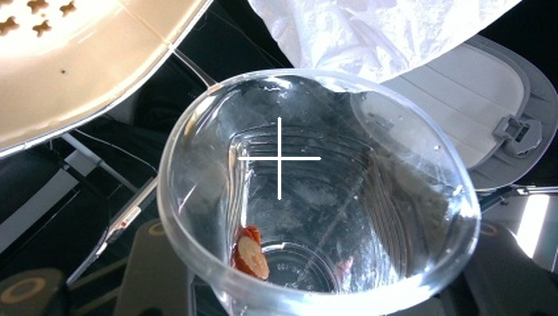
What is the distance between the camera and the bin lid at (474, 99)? about 33.2 cm
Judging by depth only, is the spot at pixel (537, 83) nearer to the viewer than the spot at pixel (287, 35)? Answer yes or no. no
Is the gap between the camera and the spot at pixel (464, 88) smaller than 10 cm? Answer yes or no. no
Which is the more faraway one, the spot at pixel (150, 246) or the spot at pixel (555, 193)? the spot at pixel (555, 193)
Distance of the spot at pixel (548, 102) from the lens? about 31.9 cm
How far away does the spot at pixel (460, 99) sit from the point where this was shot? about 33.2 cm
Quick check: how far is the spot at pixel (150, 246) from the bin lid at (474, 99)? about 38.2 cm
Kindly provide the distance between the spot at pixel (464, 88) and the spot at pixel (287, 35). about 23.3 cm
